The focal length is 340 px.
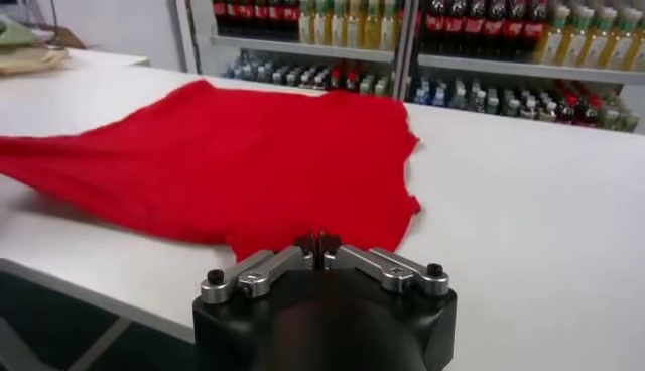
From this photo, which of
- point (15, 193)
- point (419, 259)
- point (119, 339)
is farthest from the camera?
point (119, 339)

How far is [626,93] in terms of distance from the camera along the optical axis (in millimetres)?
1520

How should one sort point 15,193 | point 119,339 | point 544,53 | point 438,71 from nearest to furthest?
point 15,193, point 119,339, point 544,53, point 438,71

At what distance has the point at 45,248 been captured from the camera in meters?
0.349

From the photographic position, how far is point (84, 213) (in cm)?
39.7

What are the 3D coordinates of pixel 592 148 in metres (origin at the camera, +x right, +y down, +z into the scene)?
(0.438, -0.067, 0.545)

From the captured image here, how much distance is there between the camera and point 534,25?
1.244 metres

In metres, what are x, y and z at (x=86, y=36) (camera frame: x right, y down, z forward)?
(-1.832, -1.163, 2.526)

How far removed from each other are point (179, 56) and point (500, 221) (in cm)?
258.4

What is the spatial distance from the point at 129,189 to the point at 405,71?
1175 mm

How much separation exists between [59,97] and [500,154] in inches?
34.25

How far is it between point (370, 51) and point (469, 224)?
120.5cm

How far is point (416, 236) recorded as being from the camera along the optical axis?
1.239 feet

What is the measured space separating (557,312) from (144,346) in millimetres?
1082

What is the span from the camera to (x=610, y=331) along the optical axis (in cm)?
28.7

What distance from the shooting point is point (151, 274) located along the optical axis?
32.5 centimetres

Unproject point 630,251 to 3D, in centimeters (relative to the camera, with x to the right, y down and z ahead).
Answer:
(33.5, 6.8, 36.5)

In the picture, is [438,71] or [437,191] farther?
[438,71]

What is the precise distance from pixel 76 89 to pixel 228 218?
2.062 feet

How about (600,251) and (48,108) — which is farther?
(48,108)

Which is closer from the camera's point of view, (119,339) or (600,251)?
(600,251)

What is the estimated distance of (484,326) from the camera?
288mm

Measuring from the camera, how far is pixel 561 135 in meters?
0.578
